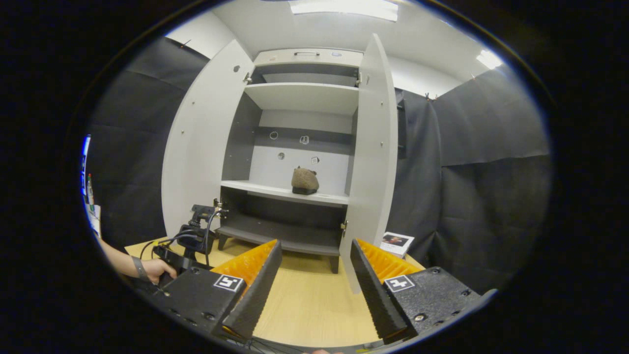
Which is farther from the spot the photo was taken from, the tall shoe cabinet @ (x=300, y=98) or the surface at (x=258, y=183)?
the surface at (x=258, y=183)
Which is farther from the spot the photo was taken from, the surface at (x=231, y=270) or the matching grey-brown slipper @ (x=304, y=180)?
the matching grey-brown slipper @ (x=304, y=180)
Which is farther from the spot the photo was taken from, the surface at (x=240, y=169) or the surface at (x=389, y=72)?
the surface at (x=240, y=169)
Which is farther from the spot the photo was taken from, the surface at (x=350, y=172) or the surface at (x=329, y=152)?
the surface at (x=329, y=152)
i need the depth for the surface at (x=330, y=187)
757 mm
